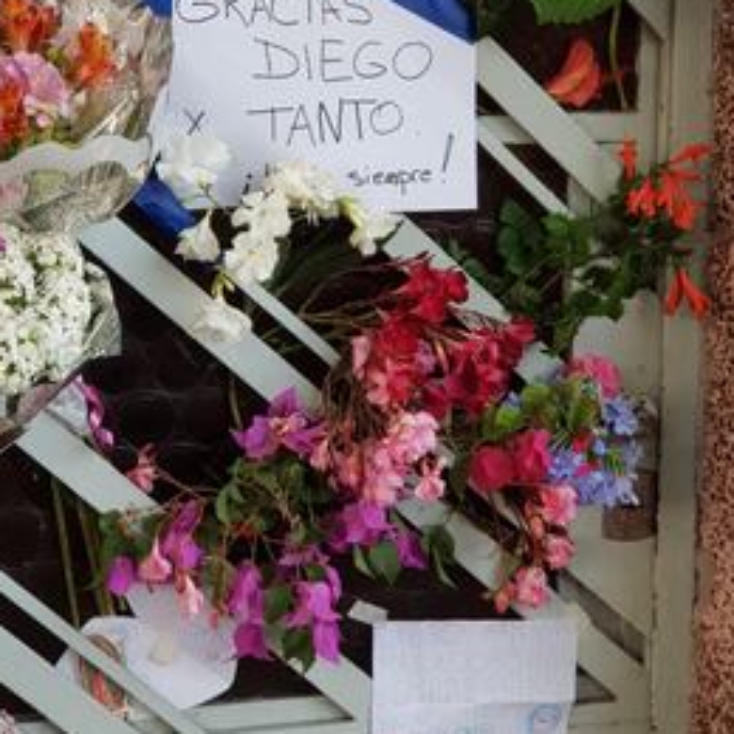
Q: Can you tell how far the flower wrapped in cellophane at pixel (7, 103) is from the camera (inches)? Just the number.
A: 68.6
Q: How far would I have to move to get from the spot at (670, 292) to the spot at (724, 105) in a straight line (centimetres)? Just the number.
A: 19.2
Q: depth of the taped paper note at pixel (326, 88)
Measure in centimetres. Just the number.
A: 200.7
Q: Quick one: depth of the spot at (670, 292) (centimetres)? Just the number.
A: 206.1
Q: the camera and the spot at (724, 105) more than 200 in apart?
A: No.
